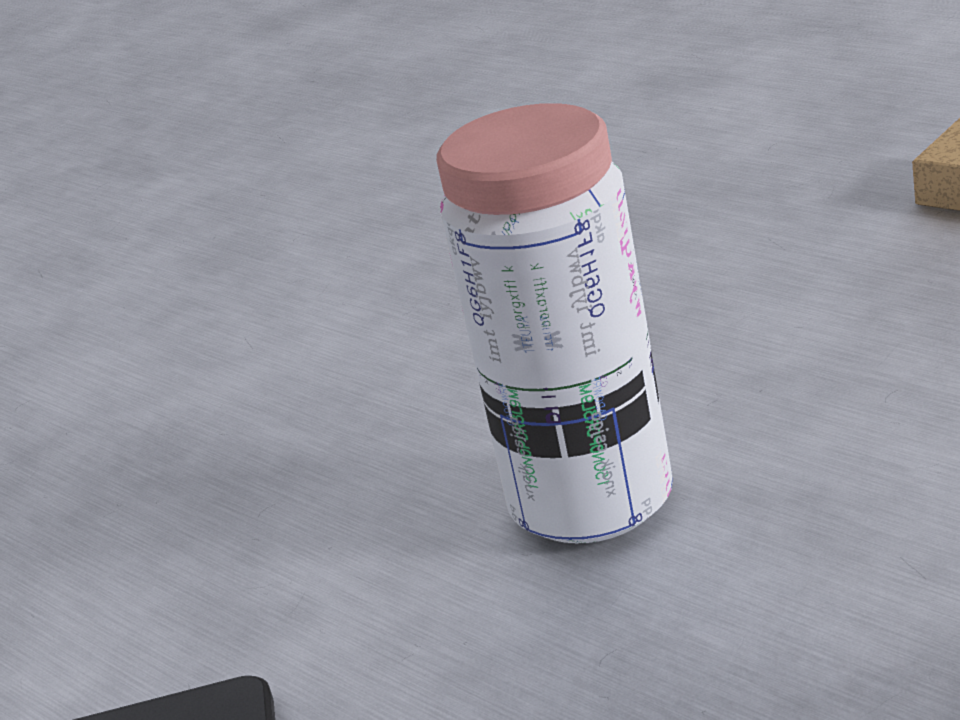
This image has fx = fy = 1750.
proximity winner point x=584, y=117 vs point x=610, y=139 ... Point x=584, y=117
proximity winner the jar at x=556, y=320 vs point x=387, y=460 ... The jar at x=556, y=320
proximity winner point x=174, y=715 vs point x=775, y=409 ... Point x=174, y=715
